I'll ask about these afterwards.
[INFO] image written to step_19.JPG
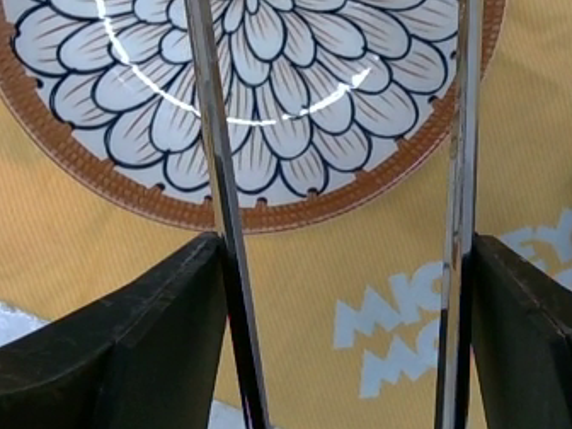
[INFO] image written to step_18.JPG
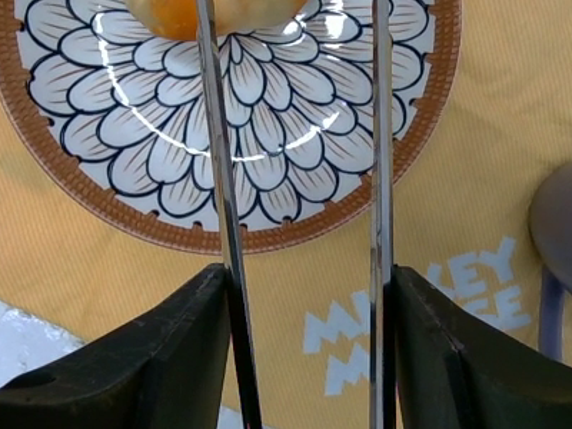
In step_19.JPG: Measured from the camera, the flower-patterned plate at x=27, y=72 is 10.3 inches away.
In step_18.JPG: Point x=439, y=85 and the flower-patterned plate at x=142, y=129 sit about 5.5 inches from each other.
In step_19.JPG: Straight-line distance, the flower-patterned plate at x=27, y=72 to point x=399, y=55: 5.8 inches.
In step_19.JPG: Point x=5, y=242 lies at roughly 12.1 inches from the camera.
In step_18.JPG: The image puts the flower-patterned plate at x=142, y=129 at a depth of 10.7 inches.
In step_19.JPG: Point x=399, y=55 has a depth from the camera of 10.8 inches.
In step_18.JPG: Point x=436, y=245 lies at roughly 11.8 inches from the camera.
